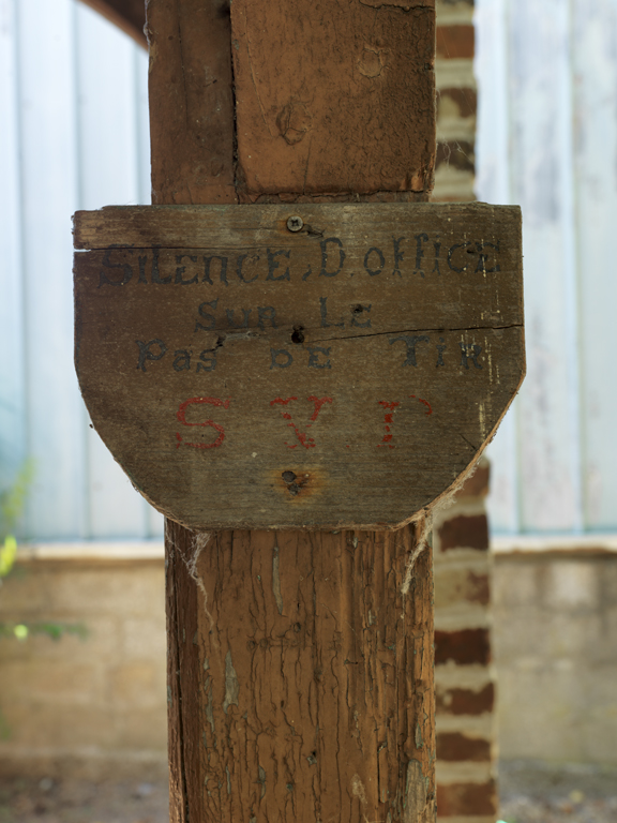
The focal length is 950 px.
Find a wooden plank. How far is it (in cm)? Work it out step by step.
Position in the image: (300, 359)
Opposite edges: (81, 382), (522, 333)
Size in pixels = √((522 − 81)² + (382 − 333)²) = 444 px
True size ≈ 28.0 cm
Distance = focal length × true size ÷ size in pixels = 950 × 28.0 ÷ 444 = 59.9 cm
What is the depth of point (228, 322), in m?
0.600
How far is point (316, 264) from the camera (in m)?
0.601
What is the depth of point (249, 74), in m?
0.621
